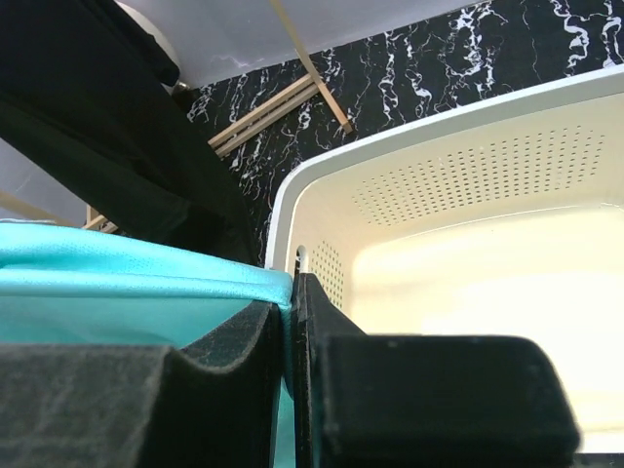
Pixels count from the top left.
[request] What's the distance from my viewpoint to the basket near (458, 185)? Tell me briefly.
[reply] From where the picture was taken, the basket near (458, 185) is about 41.9cm away.
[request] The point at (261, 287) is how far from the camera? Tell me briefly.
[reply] The point at (261, 287) is at a depth of 12.8cm.
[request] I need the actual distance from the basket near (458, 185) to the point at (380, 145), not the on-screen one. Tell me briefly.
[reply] The distance from the basket near (458, 185) to the point at (380, 145) is 10.9cm.
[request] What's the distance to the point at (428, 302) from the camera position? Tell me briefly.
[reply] From the viewpoint of this photo, the point at (428, 302) is 46.8cm away.
